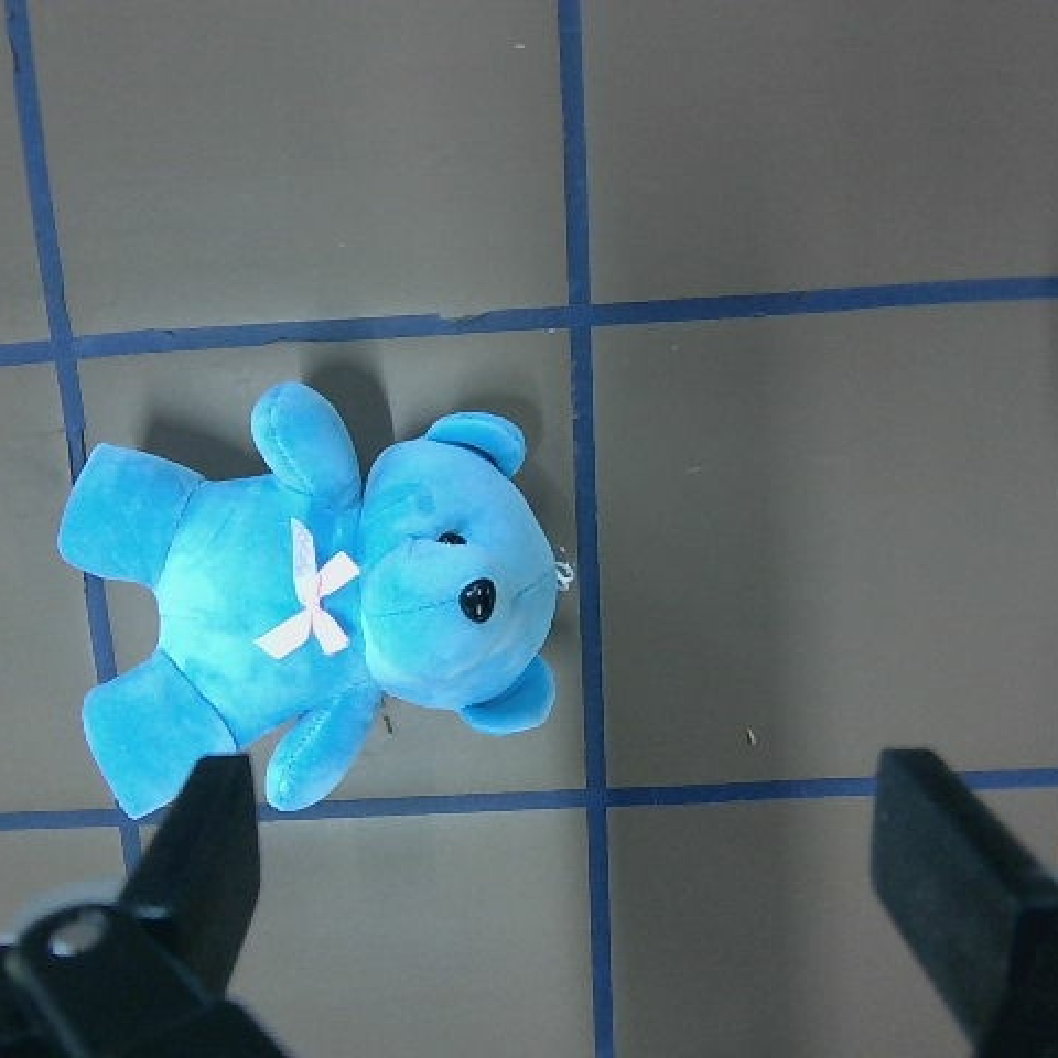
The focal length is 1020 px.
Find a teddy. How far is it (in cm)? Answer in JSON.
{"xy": [318, 594], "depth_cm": 41.6}
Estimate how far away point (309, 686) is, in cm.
42.7
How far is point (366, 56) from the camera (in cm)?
44.3
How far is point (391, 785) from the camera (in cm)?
49.4
